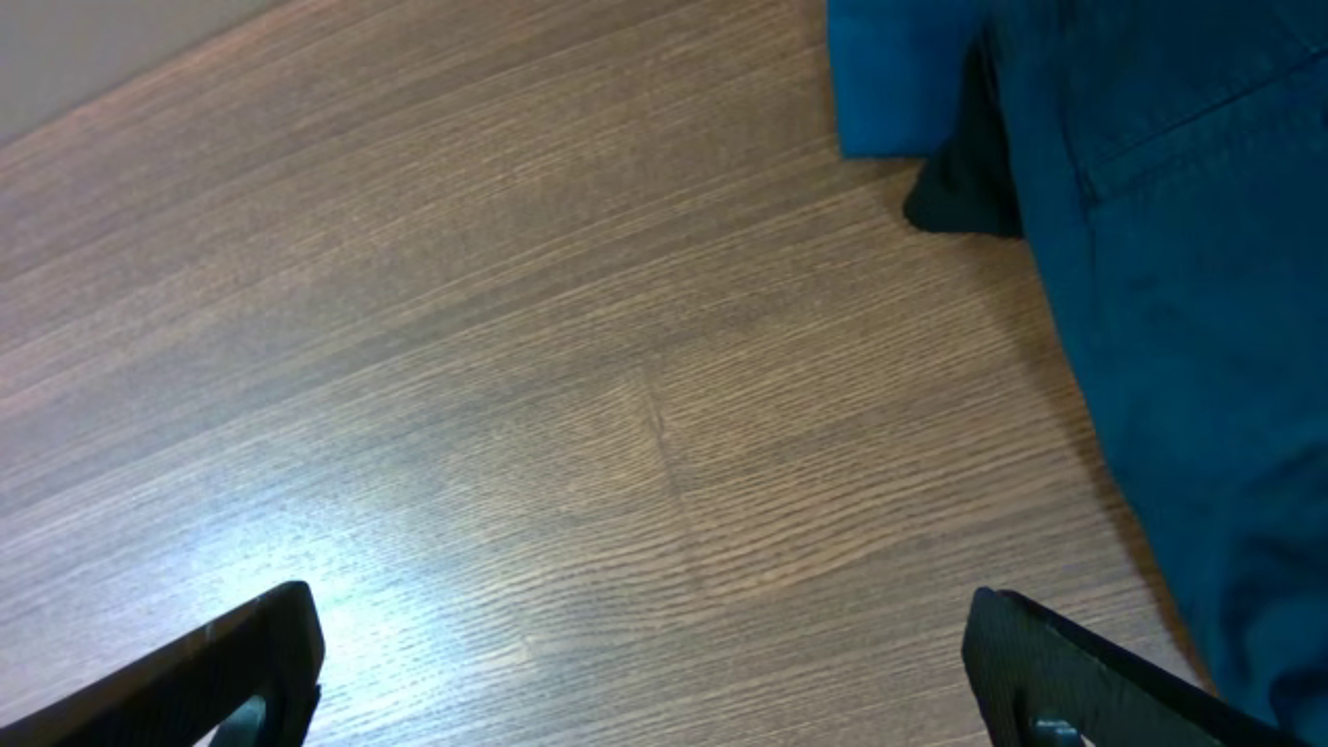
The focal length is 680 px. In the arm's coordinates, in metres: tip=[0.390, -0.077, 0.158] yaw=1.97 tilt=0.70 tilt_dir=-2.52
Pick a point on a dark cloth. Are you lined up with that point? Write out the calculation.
Dark cloth: pixel (1165, 92)
Going straight down, the gripper lands at: (739, 574)
Offset right in the picture ≈ 0.149 m
Offset up in the picture ≈ 0.157 m
Picture right, in the arm's axes = (cos(yaw), sin(yaw)) = (cos(1.97), sin(1.97)) = (-0.389, 0.921)
Picture up, in the arm's axes = (-sin(yaw), cos(yaw)) = (-0.921, -0.389)
Move = offset right · picture right + offset up · picture up = 0.149 · (-0.389, 0.921) + 0.157 · (-0.921, -0.389) = (-0.203, 0.076) m
Goal = tip + move = (0.390, -0.077) + (-0.203, 0.076) = (0.187, -0.001) m
Distance to move = √((-0.203)² + 0.076²) = 0.217 m
Lined up (within 0.02 m)? 0.217 ≥ 0.02, so no
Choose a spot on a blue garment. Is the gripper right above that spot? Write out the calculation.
Blue garment: pixel (901, 40)
Going straight down, the gripper lands at: (739, 574)
Offset right in the picture ≈ 0.073 m
Offset up in the picture ≈ 0.215 m
Picture right, in the arm's axes = (cos(yaw), sin(yaw)) = (cos(1.97), sin(1.97)) = (-0.389, 0.921)
Picture up, in the arm's axes = (-sin(yaw), cos(yaw)) = (-0.921, -0.389)
Move = offset right · picture right + offset up · picture up = 0.073 · (-0.389, 0.921) + 0.215 · (-0.921, -0.389) = (-0.226, -0.016) m
Goal = tip + move = (0.390, -0.077) + (-0.226, -0.016) = (0.164, -0.093) m
Distance to move = √((-0.226)² + (-0.016)²) = 0.227 m
Lined up (within 0.02 m)? 0.227 ≥ 0.02, so no
